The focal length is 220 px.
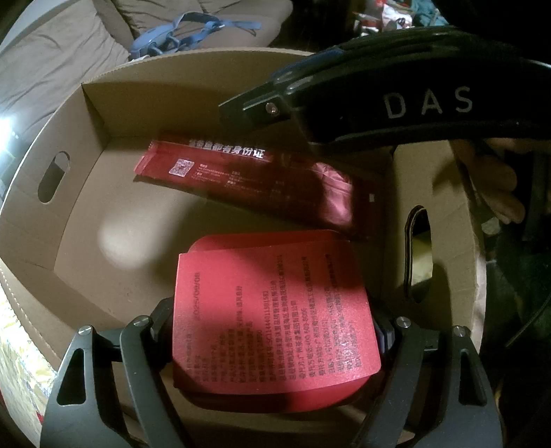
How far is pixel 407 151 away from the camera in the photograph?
0.15 meters

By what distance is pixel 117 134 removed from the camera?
0.23 m

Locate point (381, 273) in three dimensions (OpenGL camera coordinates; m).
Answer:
(0.093, -0.043, -0.170)

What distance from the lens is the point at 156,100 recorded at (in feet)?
0.58

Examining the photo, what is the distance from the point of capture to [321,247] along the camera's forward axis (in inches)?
3.29

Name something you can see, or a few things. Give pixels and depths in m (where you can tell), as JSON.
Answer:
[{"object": "printed label", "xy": [270, 275], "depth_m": 0.076}, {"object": "open cardboard box", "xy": [81, 191]}, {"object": "long red pouch", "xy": [245, 177], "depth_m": 0.191}]

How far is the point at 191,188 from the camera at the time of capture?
0.647ft

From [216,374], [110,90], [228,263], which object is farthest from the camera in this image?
[110,90]

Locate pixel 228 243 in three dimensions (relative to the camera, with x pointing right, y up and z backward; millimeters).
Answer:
(-19, -8, -85)

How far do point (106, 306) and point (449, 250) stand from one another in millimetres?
281

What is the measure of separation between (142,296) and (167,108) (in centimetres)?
19.1

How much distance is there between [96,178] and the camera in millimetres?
209

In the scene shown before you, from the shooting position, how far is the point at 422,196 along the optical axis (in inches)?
5.10

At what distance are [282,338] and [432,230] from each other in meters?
0.12

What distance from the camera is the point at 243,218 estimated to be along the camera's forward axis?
188 millimetres

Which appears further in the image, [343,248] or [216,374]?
[343,248]

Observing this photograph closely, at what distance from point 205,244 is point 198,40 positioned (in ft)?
2.73

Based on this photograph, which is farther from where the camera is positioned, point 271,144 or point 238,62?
point 271,144
